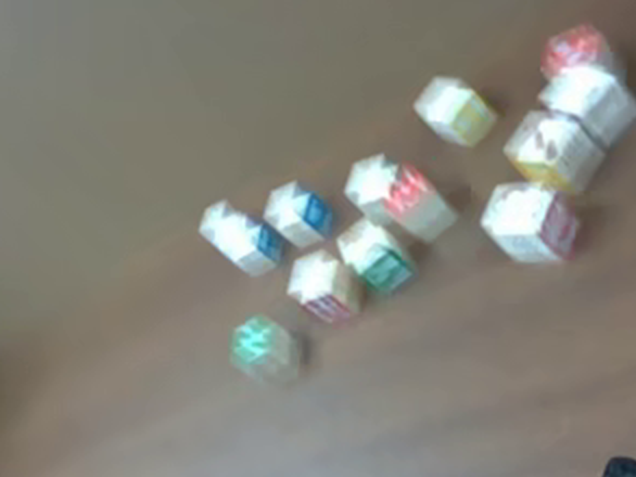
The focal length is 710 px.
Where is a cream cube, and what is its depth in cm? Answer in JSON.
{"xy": [530, 222], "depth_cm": 37.5}
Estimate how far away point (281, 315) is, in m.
0.550
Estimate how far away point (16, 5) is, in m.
0.614
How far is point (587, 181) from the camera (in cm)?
39.9
